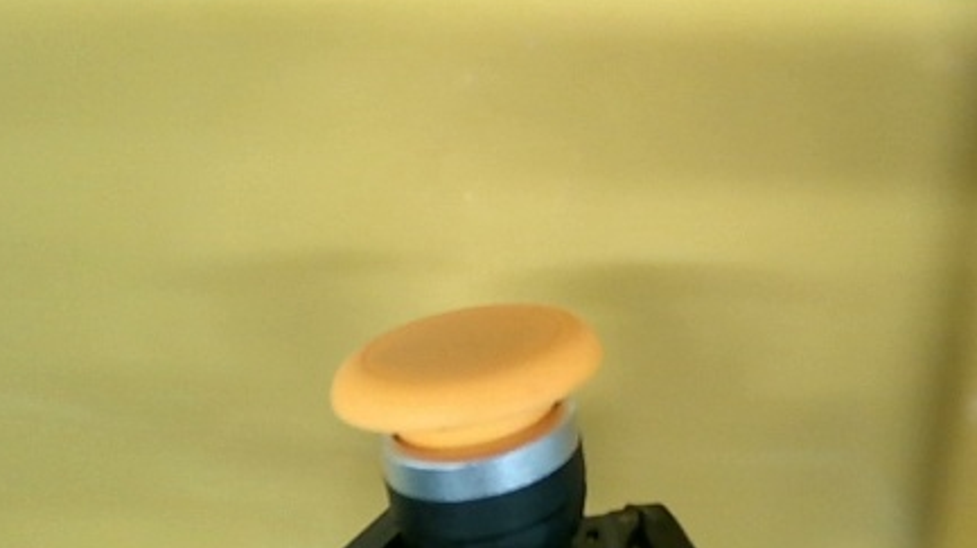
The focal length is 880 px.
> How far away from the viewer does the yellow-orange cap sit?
0.118 m
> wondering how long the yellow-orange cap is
0.035 m
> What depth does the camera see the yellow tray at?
0.176 m
